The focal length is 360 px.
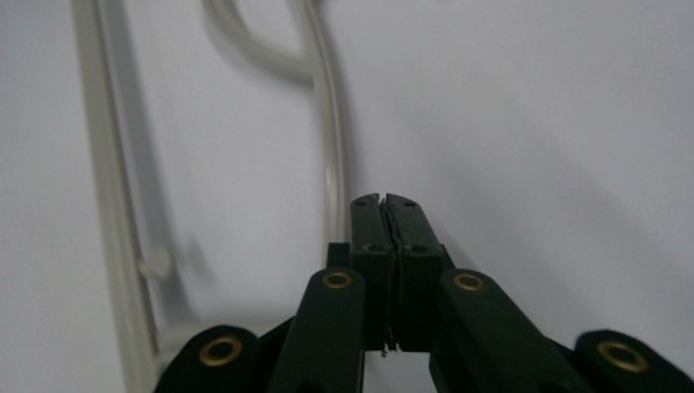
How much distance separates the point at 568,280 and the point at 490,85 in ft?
0.275

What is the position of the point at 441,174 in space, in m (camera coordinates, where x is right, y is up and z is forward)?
(0.037, 0.008, 0.138)

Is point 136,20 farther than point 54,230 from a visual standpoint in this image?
Yes

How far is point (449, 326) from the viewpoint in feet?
0.211

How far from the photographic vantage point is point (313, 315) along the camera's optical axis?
6.0cm

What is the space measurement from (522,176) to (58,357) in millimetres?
178

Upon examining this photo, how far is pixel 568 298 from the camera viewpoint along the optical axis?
119mm

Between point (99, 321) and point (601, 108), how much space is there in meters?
0.209

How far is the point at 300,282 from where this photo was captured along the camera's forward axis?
125 mm

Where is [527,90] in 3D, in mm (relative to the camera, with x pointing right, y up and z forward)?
(77, 45, 151)

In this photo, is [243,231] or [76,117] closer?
[243,231]

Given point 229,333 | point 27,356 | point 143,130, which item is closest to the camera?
point 229,333

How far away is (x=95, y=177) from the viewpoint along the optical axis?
143 millimetres

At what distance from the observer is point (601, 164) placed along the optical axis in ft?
0.447

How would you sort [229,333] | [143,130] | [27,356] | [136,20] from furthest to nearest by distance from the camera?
[136,20]
[143,130]
[27,356]
[229,333]

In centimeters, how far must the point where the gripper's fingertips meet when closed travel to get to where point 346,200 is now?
2.0

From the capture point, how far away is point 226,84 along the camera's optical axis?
0.159 m

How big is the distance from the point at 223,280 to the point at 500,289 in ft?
0.309

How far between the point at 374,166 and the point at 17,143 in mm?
154

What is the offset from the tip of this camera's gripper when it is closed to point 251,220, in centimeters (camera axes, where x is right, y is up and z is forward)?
(-4.5, -0.3, 2.2)

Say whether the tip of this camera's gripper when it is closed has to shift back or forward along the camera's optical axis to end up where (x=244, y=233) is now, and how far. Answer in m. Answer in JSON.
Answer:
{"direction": "forward", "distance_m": 0.020}

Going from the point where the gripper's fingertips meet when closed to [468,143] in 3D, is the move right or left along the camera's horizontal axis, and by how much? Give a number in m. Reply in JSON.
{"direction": "right", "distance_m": 0.040}

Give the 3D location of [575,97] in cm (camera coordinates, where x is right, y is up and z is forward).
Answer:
(9.6, 4.1, 14.8)

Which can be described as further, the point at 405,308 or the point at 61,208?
the point at 61,208

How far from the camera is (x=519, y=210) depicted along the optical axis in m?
0.131

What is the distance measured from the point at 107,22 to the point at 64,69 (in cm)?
3.2

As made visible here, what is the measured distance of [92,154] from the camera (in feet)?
0.482
